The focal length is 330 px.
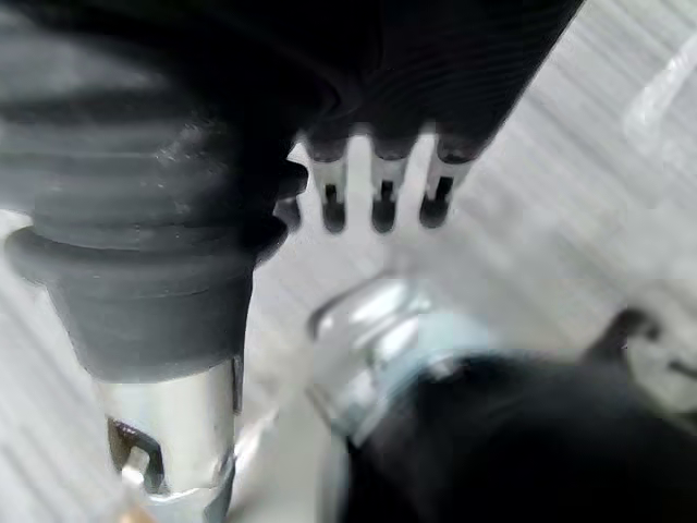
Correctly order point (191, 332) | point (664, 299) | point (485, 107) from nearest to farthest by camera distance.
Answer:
1. point (191, 332)
2. point (485, 107)
3. point (664, 299)

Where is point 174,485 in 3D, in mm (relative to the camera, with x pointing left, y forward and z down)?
(53, 106, 68)

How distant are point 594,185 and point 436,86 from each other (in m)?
0.642

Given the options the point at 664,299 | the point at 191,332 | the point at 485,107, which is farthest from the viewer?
the point at 664,299

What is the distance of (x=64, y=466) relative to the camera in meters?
0.714

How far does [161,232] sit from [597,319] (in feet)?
2.288

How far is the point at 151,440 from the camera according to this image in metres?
0.085

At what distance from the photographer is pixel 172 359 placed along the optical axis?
0.071 meters

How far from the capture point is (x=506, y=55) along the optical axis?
7.2cm

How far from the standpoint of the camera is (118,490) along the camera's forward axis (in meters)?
0.699

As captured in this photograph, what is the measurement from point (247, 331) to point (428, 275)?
361 mm

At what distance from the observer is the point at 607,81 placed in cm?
55.3

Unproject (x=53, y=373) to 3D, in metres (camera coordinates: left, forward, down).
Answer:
(0.621, 0.707, 0.211)

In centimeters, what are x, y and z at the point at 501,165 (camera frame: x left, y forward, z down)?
(-28.2, 57.6, -19.4)

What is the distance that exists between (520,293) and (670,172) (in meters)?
0.318

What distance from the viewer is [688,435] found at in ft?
0.494

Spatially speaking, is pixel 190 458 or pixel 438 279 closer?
pixel 190 458

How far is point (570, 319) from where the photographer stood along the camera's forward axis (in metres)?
0.569

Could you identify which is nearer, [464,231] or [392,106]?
[392,106]

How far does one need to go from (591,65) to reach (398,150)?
0.659 metres

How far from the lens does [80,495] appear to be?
28.07 inches

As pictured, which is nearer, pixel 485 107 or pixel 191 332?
pixel 191 332

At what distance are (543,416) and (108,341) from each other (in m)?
0.207
